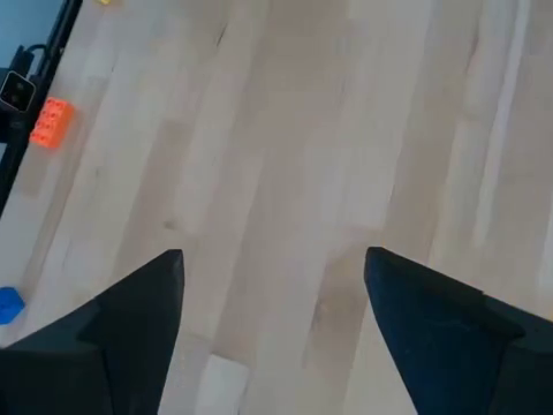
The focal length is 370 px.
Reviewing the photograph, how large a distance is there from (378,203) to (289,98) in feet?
0.520

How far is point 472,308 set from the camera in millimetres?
75

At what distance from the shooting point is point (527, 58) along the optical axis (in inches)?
16.48

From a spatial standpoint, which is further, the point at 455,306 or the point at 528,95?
the point at 528,95

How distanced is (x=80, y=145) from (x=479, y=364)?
1.668 ft

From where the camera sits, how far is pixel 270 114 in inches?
17.43

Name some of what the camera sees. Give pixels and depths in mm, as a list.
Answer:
- wooden worktop (332,150): 424 mm
- blue block (5,304): 413 mm
- orange-red block (51,122): 456 mm

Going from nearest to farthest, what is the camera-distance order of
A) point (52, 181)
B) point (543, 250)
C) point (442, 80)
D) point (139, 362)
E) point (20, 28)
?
point (139, 362), point (543, 250), point (442, 80), point (52, 181), point (20, 28)

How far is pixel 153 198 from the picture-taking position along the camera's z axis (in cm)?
43.9

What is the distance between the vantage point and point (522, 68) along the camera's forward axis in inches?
16.40

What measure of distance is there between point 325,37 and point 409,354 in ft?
1.439

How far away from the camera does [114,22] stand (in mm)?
501

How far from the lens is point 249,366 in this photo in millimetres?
388

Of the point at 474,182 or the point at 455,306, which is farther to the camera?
the point at 474,182

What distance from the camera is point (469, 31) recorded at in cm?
43.3

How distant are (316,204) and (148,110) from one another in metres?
0.246

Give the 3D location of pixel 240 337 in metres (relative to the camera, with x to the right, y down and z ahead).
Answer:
(-0.039, 0.137, 0.395)

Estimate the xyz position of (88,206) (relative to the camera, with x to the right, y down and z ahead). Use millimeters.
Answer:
(-237, -1, 448)
